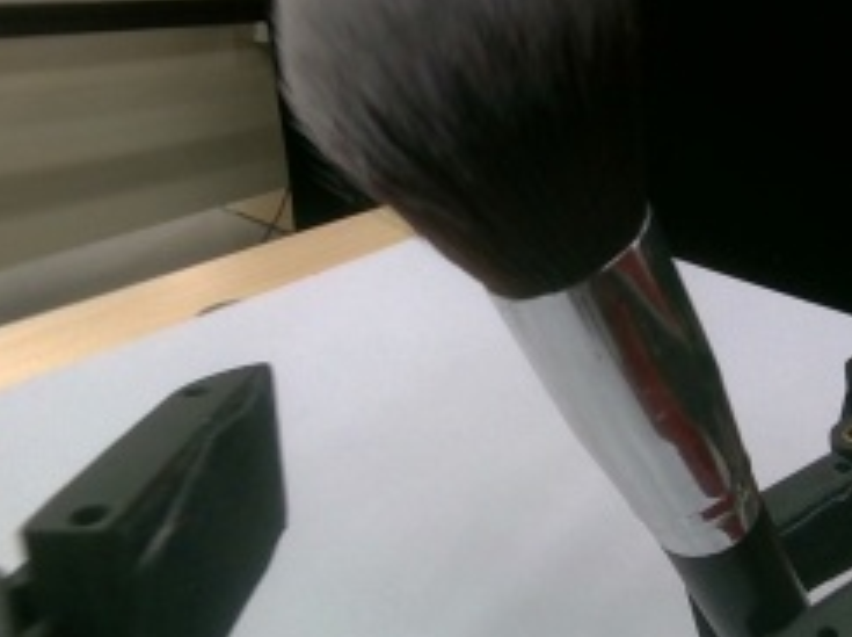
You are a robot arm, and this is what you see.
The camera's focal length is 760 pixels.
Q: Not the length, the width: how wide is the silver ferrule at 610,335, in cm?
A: About 1.9 cm across.
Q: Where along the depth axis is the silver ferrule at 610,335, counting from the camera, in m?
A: Depth: 0.087 m.
